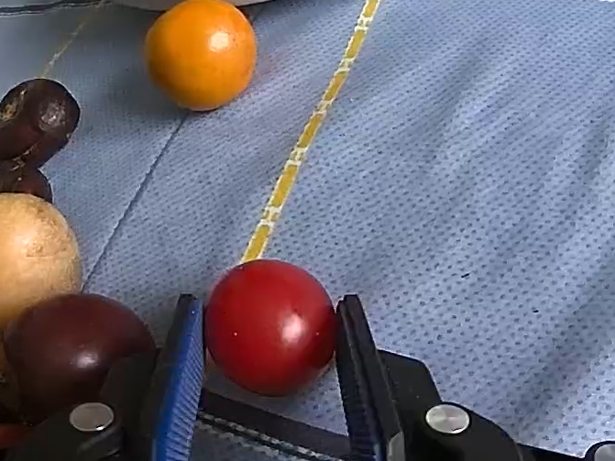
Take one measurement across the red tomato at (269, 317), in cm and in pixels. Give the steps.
Actual size ~ 3.0 cm
Edges: (269, 259), (269, 395)
Size in pixels = 395 - 259 = 136 px
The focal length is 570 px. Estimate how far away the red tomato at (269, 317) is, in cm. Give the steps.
Distance from the camera = focal length * actual size / size in pixels = 570 * 3.0 / 136 = 12.6 cm
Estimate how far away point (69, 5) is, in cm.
30.3
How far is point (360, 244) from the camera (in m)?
0.148
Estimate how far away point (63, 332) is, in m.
0.121
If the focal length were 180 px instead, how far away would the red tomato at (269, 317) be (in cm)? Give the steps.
Distance from the camera = focal length * actual size / size in pixels = 180 * 3.0 / 136 = 4.0 cm
